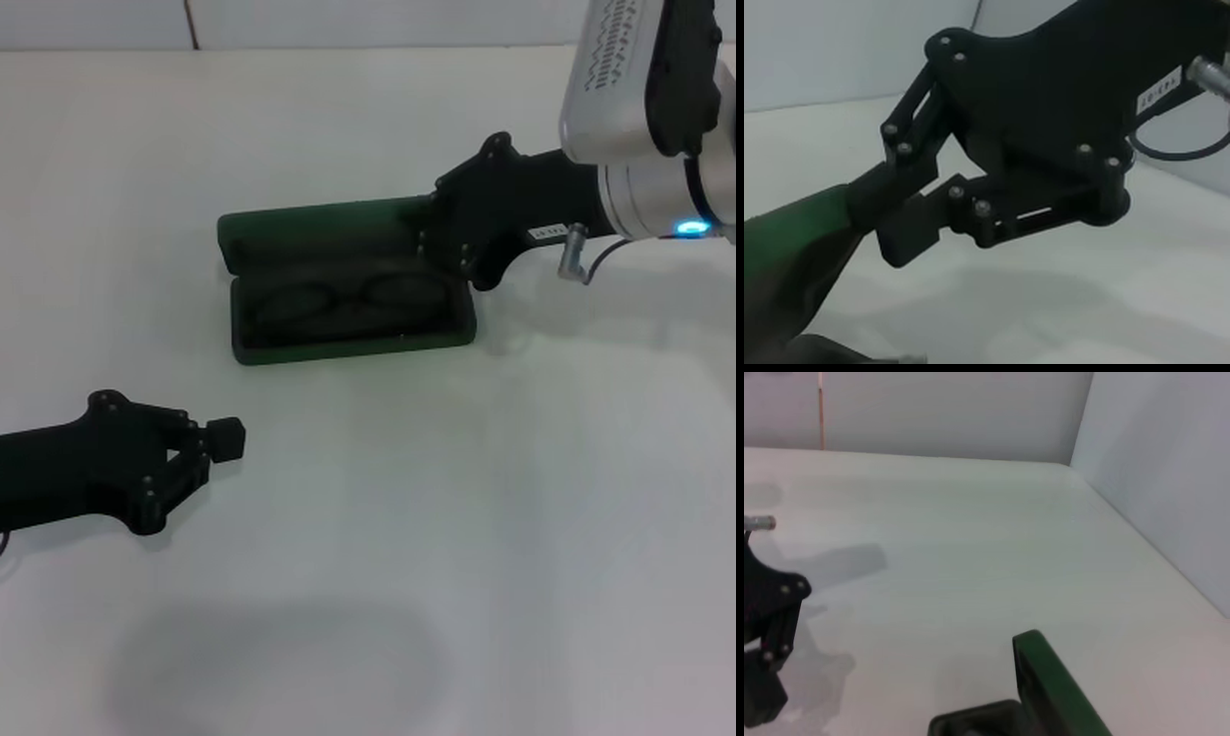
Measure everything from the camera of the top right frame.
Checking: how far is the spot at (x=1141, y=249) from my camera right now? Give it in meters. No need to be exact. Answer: 0.64
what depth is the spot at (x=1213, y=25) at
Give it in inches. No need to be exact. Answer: 13
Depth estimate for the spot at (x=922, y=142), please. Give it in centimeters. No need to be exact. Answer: 32
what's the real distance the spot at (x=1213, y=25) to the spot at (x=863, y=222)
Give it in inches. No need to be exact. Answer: 5
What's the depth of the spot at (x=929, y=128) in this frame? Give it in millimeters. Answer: 320
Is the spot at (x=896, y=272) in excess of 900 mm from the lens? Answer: no
